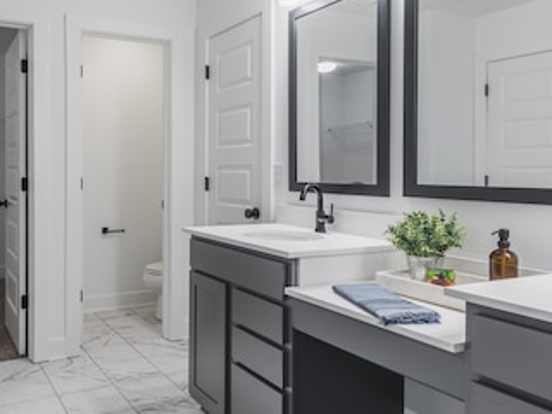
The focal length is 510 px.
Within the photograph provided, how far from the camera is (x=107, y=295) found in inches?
161

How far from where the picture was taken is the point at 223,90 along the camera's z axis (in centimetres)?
321

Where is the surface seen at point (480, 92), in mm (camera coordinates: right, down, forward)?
(670, -397, 1914)

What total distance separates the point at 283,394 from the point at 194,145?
2016 millimetres

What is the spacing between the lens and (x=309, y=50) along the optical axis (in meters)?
2.59

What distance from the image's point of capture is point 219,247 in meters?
2.22

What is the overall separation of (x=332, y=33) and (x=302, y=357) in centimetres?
147

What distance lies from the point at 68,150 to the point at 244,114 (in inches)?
43.7

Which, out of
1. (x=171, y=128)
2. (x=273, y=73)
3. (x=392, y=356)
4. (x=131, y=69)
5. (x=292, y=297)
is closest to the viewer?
(x=392, y=356)

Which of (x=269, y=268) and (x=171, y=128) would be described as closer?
(x=269, y=268)

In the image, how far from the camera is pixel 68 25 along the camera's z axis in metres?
2.92

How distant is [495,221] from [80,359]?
7.94 feet

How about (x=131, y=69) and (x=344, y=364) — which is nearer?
(x=344, y=364)

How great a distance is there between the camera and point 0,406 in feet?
7.72

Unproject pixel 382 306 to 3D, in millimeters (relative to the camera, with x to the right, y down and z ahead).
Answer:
(289, 284, 1598)

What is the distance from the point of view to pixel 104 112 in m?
3.95

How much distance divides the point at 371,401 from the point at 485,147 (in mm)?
995

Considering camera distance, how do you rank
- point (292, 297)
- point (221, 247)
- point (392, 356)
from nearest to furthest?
point (392, 356) < point (292, 297) < point (221, 247)

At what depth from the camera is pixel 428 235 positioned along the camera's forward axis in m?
1.86

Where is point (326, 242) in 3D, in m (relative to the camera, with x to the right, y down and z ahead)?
(0.19, 0.14, 2.19)

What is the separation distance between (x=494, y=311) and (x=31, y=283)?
255 cm

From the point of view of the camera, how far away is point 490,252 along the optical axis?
1.86 meters
